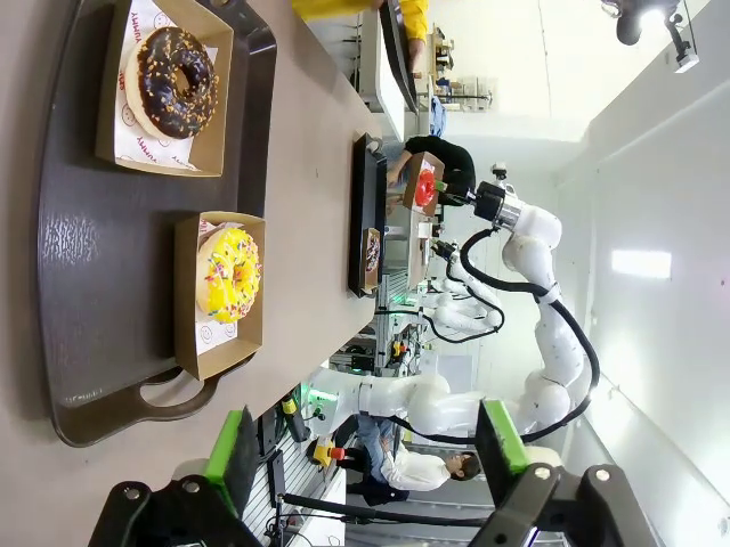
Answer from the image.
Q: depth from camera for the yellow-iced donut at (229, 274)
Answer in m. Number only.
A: 0.37
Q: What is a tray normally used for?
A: It is used for carrying or serving food and other items.
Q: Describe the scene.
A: The view is turned sideways and shows donuts in cardboard boxes on dark trays, with a chocolate one and a yellow one with sprinkles closest to the camera. A white robot arm is holding a box with a red donut, and black gripper fingers with green pads are at the edge of the view. People and more robotic equipment are in the bright white room behind.
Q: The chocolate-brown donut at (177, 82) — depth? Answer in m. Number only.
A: 0.27
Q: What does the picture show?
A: It shows boxed donuts on dark trays in a bright room with white robot arms and several people.
